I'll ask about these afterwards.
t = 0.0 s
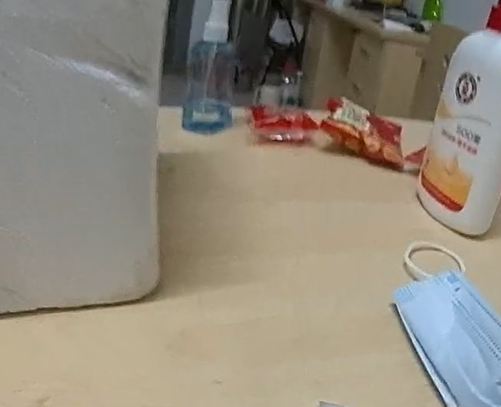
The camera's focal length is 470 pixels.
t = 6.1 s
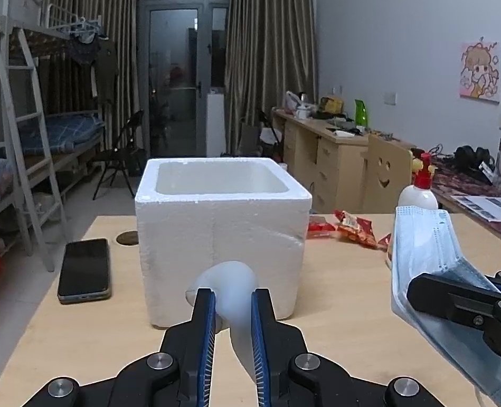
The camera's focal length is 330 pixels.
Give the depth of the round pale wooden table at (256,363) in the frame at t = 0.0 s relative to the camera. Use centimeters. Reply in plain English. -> 20 centimeters from the camera.
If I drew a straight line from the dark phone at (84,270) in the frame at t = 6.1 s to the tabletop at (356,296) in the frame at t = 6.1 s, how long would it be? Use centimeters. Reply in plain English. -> Just about 40 centimeters.
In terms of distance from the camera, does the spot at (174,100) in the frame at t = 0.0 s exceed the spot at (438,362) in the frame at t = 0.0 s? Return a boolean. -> True
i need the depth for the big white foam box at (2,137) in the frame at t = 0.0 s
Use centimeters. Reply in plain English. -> 18 centimeters.
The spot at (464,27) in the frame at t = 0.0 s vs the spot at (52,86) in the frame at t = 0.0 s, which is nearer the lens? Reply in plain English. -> The closer one is the spot at (52,86) in the frame at t = 0.0 s.
